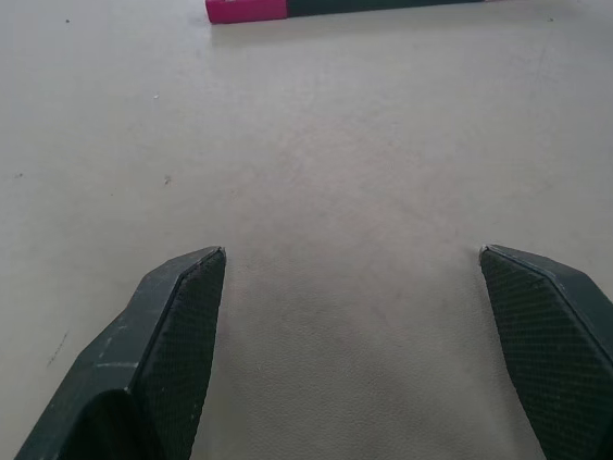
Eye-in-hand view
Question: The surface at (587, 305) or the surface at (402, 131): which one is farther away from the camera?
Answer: The surface at (402, 131)

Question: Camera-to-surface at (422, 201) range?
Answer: 11.8 centimeters

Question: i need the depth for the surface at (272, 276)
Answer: 10.6 centimeters

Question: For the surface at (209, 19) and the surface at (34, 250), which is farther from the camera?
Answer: The surface at (209, 19)

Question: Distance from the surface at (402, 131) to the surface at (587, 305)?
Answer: 8.2 centimeters

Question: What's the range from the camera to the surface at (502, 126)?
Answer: 13.2 centimeters

